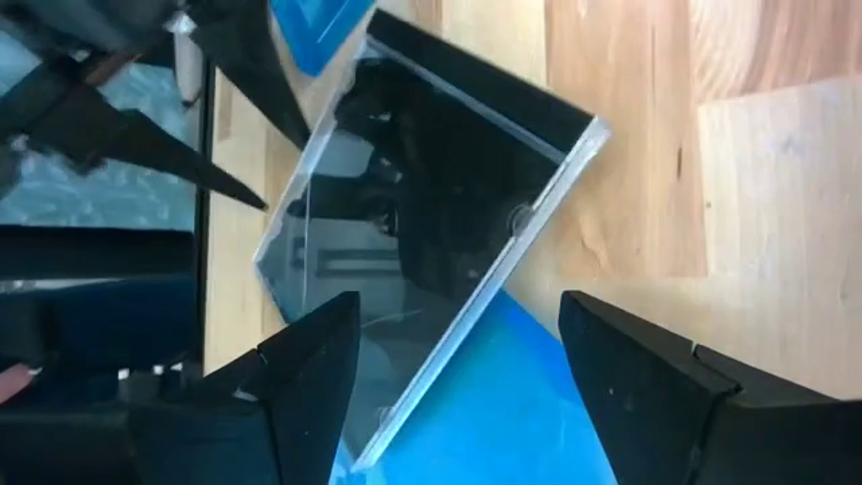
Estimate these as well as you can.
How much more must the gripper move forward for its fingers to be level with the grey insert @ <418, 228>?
approximately 0.06 metres
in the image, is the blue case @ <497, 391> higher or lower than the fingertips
lower
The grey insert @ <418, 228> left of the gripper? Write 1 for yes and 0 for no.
1
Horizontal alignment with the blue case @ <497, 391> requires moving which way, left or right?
right
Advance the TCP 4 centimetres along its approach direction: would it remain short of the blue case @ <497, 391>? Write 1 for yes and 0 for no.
0
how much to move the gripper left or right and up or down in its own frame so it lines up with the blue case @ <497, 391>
right 0.01 metres, down 0.04 metres
